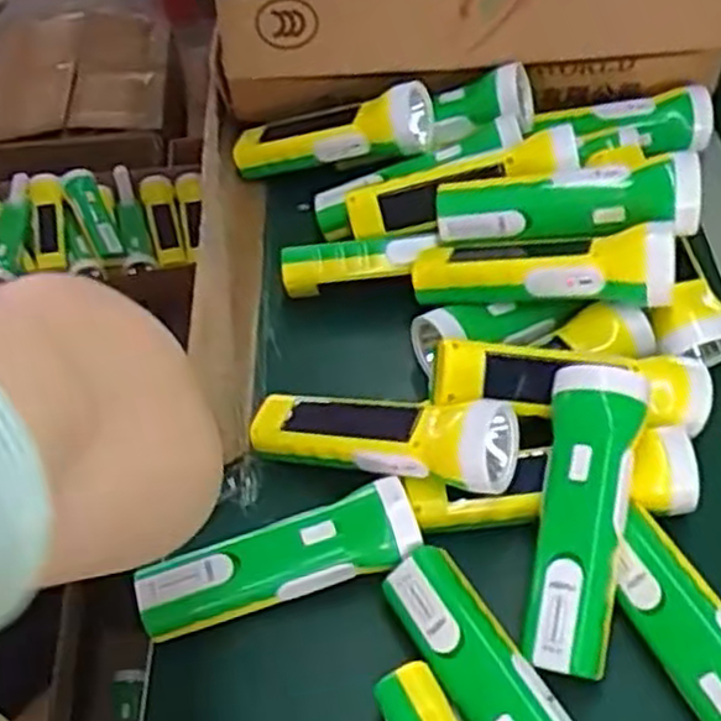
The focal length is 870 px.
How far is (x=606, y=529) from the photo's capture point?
0.47 meters

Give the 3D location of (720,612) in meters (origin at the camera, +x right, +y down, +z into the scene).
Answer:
(0.186, 0.131, 0.453)

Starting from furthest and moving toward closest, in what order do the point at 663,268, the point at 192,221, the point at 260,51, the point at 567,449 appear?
the point at 192,221 > the point at 260,51 > the point at 663,268 > the point at 567,449

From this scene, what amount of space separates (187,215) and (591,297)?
94.5 centimetres

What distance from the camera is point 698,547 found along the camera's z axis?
0.52m

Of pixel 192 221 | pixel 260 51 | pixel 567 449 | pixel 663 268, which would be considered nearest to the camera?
pixel 567 449

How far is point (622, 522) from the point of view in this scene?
1.576 feet

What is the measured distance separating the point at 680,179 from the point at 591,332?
4.28 inches

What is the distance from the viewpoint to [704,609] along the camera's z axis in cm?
45.4

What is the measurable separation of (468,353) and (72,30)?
1.66 metres

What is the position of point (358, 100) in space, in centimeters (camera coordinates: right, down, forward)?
(-0.3, -21.7, 74.8)

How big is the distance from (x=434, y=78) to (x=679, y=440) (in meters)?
0.36

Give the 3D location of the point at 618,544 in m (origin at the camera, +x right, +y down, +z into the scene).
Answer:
(0.142, 0.102, 0.481)

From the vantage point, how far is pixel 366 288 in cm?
66.4

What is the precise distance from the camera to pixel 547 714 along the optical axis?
42.4cm

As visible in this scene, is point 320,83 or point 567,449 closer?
point 567,449

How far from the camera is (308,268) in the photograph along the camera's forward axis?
644mm

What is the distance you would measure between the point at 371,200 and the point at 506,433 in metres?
0.23

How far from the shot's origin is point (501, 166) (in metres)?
0.63

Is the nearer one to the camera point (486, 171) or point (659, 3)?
point (486, 171)

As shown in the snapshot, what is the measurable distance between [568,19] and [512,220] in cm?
22.4

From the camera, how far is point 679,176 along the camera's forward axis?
0.57 meters

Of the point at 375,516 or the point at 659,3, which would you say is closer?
the point at 375,516
